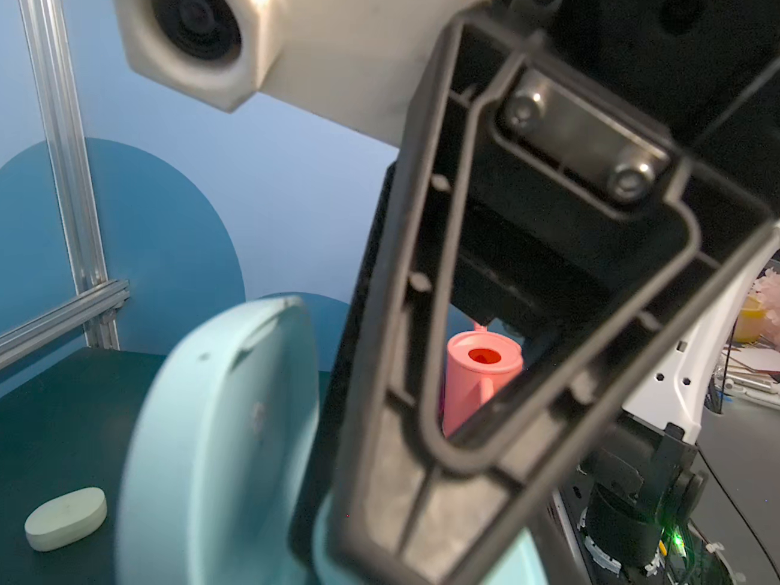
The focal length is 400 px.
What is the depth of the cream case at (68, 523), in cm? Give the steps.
Actual span ≈ 4.4 cm
Edge pixels: (57, 497), (76, 541)
Span in the image = √((76 − 57)² + (541 − 497)²) = 48 px
Depth = focal length × actual span / span in the image = 400 × 4.4 / 48 = 36.7 cm
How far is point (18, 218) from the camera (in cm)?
55.9
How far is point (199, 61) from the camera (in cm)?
9.7
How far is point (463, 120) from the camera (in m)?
0.07
